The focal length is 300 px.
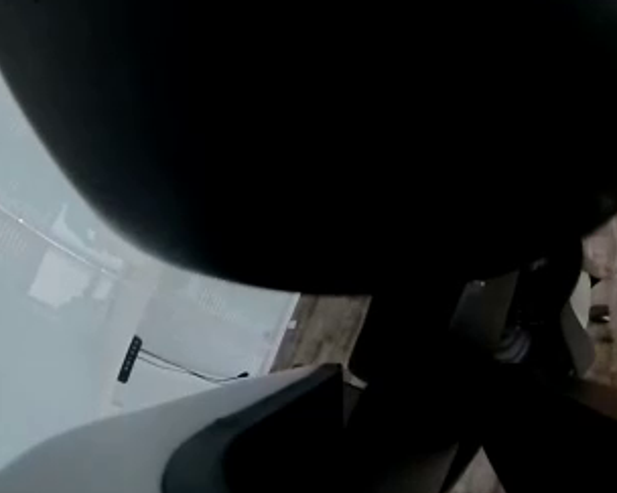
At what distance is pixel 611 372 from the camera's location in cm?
59.4

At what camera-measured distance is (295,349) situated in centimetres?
179.2

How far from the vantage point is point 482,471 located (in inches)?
31.32

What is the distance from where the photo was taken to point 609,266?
70.7cm

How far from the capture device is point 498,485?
733 millimetres

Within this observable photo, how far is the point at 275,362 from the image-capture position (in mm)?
1793

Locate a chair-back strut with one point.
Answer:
[404, 425]

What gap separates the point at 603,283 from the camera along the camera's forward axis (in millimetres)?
708
